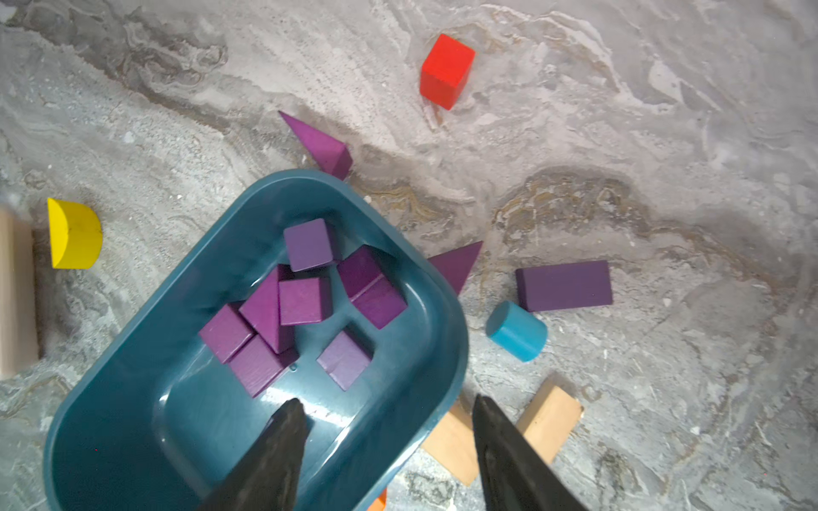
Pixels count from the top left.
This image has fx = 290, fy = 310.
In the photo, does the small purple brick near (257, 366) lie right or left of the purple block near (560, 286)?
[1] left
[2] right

[1] left

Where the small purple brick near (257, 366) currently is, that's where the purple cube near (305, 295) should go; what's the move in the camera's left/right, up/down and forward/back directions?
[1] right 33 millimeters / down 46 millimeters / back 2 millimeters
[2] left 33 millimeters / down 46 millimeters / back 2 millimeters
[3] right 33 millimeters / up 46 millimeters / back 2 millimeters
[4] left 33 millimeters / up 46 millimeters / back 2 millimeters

[2] left 33 millimeters / down 46 millimeters / back 2 millimeters

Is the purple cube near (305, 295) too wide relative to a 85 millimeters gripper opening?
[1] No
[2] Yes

[1] No

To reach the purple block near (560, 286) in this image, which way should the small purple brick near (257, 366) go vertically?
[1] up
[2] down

[1] up

